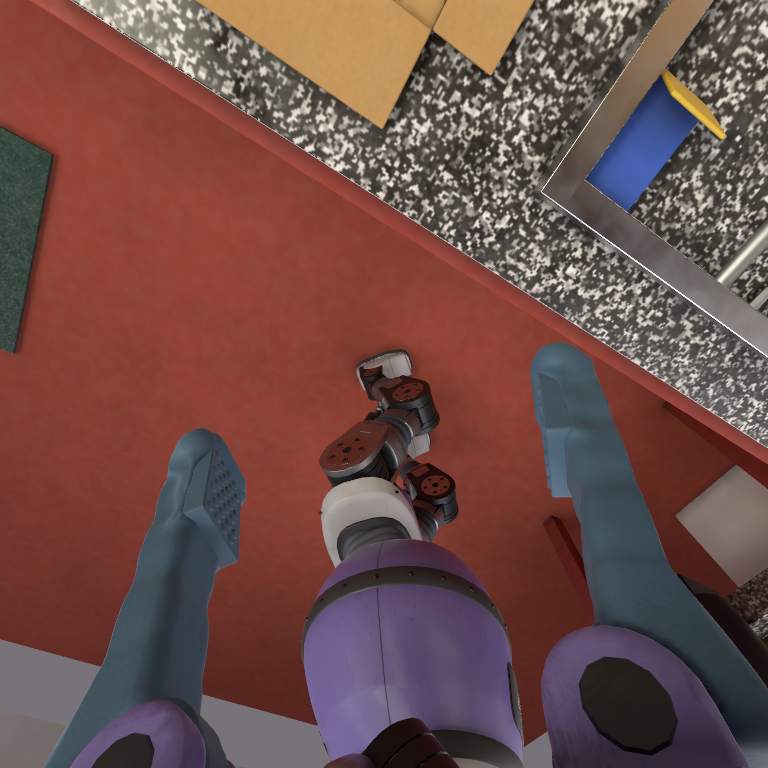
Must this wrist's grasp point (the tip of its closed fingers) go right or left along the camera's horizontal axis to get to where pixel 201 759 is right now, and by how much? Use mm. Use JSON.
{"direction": "left", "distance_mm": 23}

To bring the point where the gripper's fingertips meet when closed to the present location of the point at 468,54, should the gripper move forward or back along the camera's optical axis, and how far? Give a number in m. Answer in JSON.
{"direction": "forward", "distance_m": 0.197}

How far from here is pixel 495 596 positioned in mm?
2028

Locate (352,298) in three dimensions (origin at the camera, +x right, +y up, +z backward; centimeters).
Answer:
(-10.5, 28.5, -134.0)

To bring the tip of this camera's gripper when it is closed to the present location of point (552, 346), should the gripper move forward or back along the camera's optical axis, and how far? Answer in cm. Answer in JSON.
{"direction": "back", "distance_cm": 2.0}

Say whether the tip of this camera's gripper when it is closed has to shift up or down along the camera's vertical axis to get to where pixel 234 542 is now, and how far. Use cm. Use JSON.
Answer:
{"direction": "down", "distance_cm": 3.2}

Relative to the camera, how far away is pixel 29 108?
109.5cm

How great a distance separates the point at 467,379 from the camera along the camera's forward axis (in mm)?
1481

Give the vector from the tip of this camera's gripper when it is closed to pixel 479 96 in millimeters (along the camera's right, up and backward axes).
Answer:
(86, 266, -218)

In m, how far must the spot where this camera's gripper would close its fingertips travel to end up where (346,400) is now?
1.39

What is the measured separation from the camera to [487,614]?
64.0 cm

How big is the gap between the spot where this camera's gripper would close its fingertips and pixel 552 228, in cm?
36.0

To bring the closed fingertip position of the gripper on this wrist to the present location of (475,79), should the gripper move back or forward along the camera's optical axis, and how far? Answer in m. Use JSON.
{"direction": "forward", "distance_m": 0.213}

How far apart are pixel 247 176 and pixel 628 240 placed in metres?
1.11

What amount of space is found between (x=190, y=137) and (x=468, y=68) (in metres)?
1.08

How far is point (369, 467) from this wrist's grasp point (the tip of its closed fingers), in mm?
785

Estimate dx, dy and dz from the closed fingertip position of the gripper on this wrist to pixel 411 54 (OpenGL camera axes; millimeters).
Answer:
(25, 285, -197)

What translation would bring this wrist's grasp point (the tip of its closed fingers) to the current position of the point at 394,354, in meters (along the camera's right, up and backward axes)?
(0.039, 0.116, -1.265)

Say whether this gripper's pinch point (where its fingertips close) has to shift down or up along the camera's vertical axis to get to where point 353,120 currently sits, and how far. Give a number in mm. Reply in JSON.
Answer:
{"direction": "up", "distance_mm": 249}

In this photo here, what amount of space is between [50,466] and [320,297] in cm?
133.4
